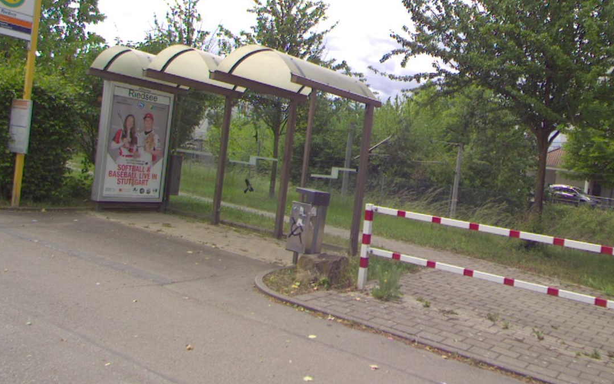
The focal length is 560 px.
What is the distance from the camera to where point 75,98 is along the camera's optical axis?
417 inches

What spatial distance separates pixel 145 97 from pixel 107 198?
187 centimetres

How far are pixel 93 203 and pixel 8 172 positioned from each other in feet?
4.65

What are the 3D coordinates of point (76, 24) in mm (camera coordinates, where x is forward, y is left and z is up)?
(14876, 5686, 4039)

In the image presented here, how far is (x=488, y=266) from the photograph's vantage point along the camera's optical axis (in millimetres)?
8798

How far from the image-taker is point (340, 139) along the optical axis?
1844 inches

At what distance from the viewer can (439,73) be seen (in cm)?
1273

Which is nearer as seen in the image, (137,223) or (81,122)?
(137,223)

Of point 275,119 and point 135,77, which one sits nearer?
point 135,77

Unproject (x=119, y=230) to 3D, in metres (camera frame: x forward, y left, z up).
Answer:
(8.61, 2.67, -0.54)

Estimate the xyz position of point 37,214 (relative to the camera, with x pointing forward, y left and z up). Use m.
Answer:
(9.43, 4.15, -0.33)

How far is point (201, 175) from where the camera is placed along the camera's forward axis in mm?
26110

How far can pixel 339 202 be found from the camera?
60.2 feet

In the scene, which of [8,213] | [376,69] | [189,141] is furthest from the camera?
[376,69]

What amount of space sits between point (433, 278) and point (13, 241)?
16.9 ft

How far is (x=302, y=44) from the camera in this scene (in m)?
17.8

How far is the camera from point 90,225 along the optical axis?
28.9ft

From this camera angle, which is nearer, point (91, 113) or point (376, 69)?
point (91, 113)

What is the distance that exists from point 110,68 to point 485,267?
7.08 m

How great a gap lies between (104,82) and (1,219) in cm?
323

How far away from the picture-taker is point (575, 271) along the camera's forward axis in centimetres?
921

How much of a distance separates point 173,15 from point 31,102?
541 inches

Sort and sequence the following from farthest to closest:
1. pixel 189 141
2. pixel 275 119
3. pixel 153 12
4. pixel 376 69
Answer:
pixel 153 12
pixel 275 119
pixel 376 69
pixel 189 141
